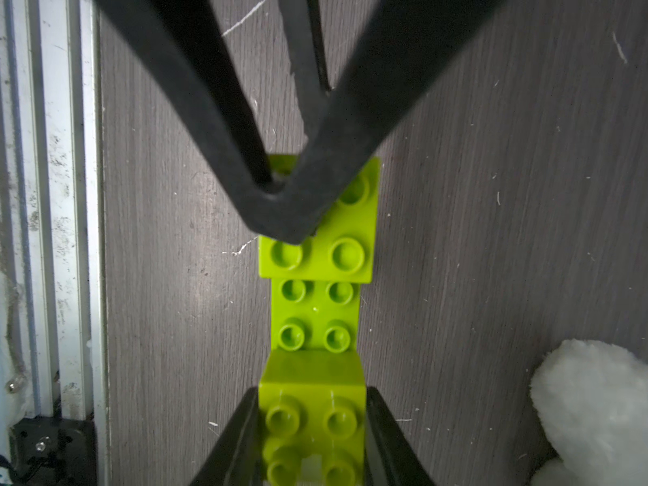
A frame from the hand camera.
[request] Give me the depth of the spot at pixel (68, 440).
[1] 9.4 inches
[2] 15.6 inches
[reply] [1] 9.4 inches
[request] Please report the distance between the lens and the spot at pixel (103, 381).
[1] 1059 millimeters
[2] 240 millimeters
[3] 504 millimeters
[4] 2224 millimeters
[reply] [2] 240 millimeters
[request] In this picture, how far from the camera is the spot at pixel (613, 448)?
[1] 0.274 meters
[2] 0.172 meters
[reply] [2] 0.172 meters
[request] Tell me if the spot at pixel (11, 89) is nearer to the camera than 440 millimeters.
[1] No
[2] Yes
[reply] [2] Yes
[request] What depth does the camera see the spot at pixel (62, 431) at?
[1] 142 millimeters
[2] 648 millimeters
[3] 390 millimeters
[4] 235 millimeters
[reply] [4] 235 millimeters
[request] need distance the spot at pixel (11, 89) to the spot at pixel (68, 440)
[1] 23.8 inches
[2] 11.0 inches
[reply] [2] 11.0 inches
